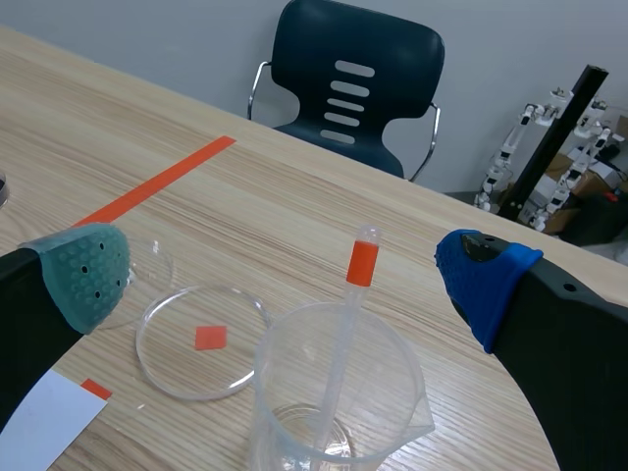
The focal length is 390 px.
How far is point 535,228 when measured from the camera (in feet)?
6.06

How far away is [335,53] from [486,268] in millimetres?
1065

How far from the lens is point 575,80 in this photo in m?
1.50

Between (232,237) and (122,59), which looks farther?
(122,59)

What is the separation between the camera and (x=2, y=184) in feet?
1.10

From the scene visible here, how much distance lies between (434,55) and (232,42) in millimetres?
774

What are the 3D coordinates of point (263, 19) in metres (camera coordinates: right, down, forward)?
(-0.199, -0.751, 1.334)

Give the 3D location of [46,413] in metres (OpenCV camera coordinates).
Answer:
(-0.155, 0.103, 0.215)

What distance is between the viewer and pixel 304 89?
43.95 inches

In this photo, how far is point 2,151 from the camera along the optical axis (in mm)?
379

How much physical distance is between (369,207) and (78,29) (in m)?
1.49

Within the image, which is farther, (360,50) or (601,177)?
(601,177)

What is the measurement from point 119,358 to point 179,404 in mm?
52

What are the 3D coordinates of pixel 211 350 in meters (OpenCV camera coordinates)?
(-0.076, 0.082, 0.266)

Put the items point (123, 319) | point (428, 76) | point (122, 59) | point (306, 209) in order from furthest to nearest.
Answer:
1. point (122, 59)
2. point (428, 76)
3. point (306, 209)
4. point (123, 319)

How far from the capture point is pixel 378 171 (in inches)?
20.15

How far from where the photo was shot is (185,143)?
46.3 centimetres

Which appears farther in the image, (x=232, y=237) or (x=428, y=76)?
(x=428, y=76)

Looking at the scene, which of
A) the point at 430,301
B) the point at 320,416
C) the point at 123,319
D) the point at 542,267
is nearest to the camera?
the point at 542,267

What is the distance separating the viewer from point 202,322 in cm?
28.1

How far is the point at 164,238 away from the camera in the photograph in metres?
0.34

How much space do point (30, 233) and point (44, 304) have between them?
29.0cm

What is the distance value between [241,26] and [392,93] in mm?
657
